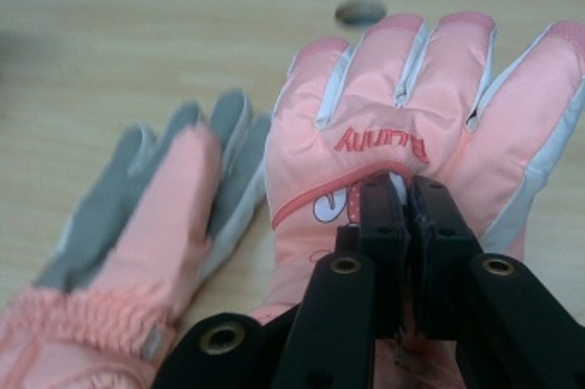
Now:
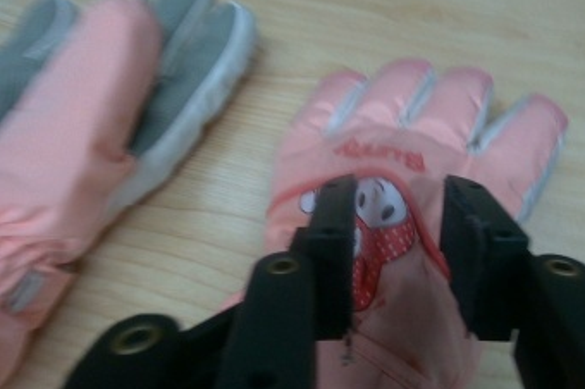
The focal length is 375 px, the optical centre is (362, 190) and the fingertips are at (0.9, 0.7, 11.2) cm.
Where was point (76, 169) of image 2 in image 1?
[181, 252]
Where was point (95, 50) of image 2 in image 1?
[183, 168]
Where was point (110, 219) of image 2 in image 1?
[197, 286]
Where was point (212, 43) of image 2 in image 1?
[256, 146]
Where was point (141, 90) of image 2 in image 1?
[214, 189]
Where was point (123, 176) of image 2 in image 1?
[205, 253]
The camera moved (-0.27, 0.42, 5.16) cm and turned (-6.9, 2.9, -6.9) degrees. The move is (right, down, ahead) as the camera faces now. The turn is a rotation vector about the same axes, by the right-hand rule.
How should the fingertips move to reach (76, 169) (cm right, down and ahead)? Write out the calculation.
In image 1: (181, 252)
Lens distortion: small
Corrected for the turn = (181, 252) rotated by (6.9, -2.9, 6.9) degrees = (155, 184)
Shift in x = 155 - 76 = 79 px
Pixels from centre = 155 - 362 = -207 px
Depth = (focal length * move right - pixels from centre * move ahead) / shift = (375 * (-0.27) - (-207) * 5.16) / 79 = (-101.25 - (-1068.12)) / 79 = 966.87 / 79 = 12.2 cm
Right of the camera = (x - centre x) * depth / focal length = (76 - 362) * 12.2 / 375 = -9.3 cm
Down from the camera = (y - centre y) * depth / focal length = (169 - 190) * 12.2 / 375 = -0.7 cm
From the fingertips = (right, down, depth) - fingertips = (-9.3, -0.7, 12.2) - (0.9, 0.7, 11.2) = (-10.2, -1.4, 1.0) cm
Would the fingertips close on that exact spot? no
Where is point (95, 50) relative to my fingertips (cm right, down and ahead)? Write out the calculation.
In image 1: (183, 168)
Lens distortion: small
Corrected for the turn = (183, 168) rotated by (6.9, -2.9, 6.9) degrees = (163, 97)
Shift in x = 163 - 95 = 68 px
Pixels from centre = 163 - 362 = -199 px
Depth = (focal length * move right - pixels from centre * move ahead) / shift = (375 * (-0.27) - (-199) * 5.16) / 68 = (-101.25 - (-1026.84)) / 68 = 925.59 / 68 = 13.6 cm
Right of the camera ≈ -9.8 cm
Down from the camera ≈ -5.2 cm
From the fingertips = (right, down, depth) - fingertips = (-9.8, -5.2, 13.6) - (0.9, 0.7, 11.2) = (-10.7, -5.9, 2.4) cm
Would the fingertips close on that exact spot? no
